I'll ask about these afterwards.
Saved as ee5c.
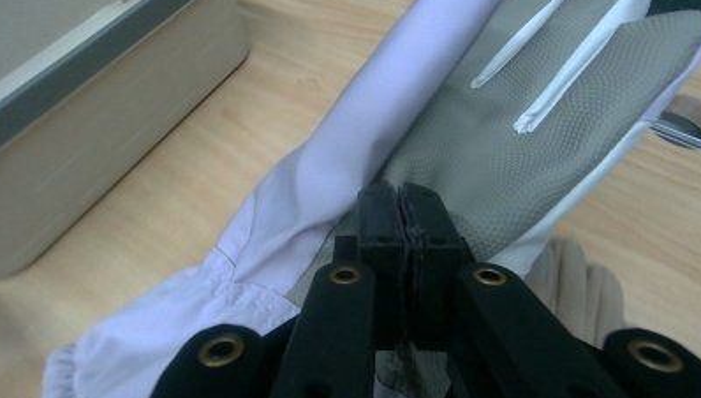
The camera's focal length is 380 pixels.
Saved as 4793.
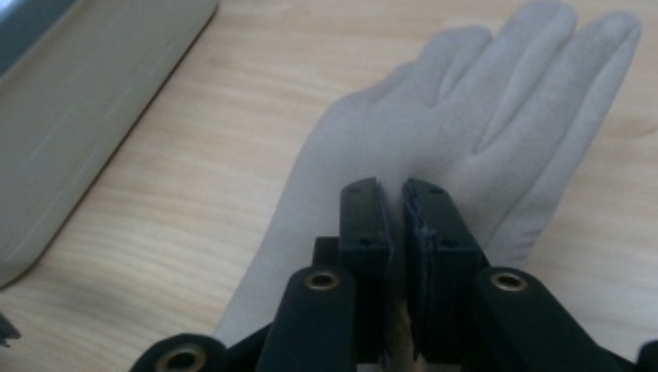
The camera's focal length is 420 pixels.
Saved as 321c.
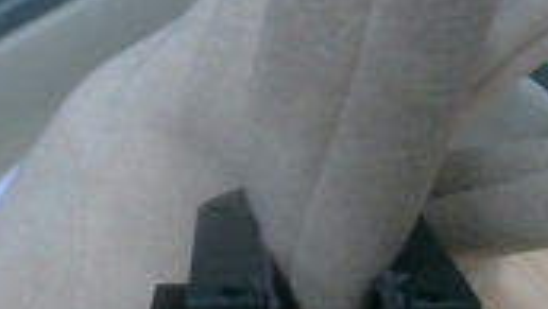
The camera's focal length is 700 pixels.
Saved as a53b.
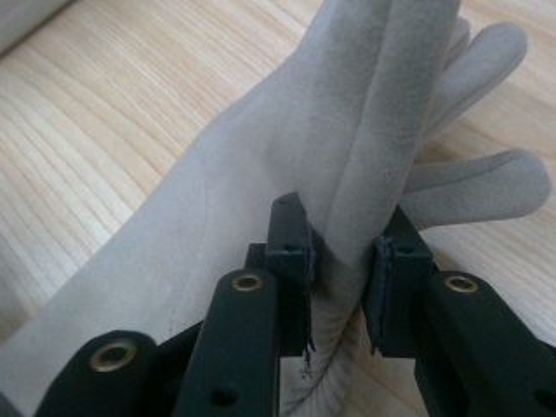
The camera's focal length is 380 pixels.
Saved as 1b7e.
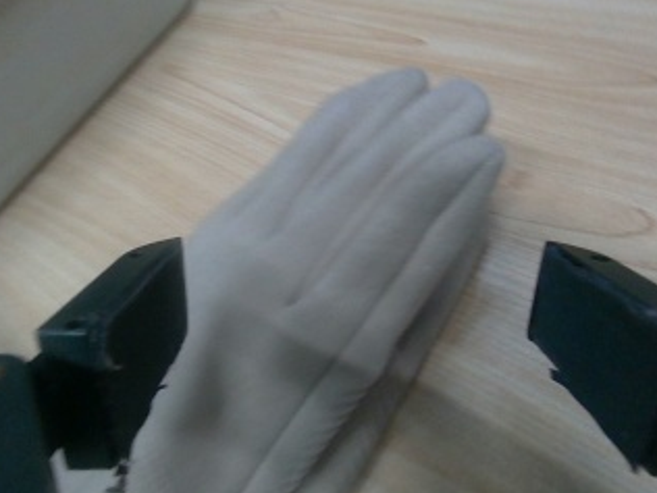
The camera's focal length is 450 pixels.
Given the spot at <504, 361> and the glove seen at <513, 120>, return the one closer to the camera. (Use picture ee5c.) The spot at <504, 361>
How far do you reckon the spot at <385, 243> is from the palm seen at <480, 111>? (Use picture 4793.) 0.092 meters
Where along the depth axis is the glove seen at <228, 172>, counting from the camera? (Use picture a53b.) 0.128 meters
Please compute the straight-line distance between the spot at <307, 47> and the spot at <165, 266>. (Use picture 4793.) 0.157 meters
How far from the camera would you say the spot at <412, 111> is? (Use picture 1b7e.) 0.155 meters
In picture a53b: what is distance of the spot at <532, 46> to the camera 0.150 meters
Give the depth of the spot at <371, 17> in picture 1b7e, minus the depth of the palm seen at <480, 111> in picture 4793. 0.087 meters
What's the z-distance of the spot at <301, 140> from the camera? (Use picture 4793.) 0.227 meters
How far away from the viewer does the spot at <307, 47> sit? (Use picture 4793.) 0.270 meters
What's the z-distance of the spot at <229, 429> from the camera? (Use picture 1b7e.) 0.130 meters
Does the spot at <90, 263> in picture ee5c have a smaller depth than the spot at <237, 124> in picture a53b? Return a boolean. False
